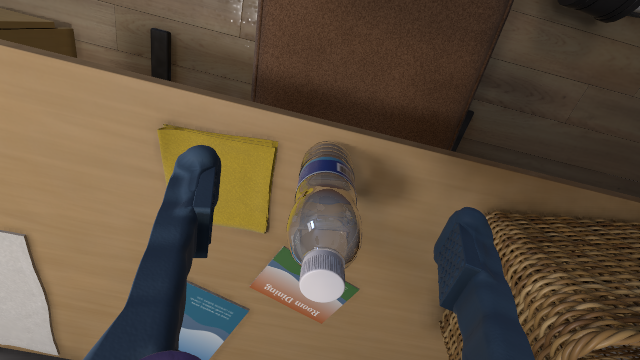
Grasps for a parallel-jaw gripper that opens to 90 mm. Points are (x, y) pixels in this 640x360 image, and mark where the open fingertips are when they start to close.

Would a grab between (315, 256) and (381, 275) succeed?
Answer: No

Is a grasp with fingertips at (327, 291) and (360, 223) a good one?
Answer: Yes

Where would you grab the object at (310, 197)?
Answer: [[274, 245], [369, 237]]

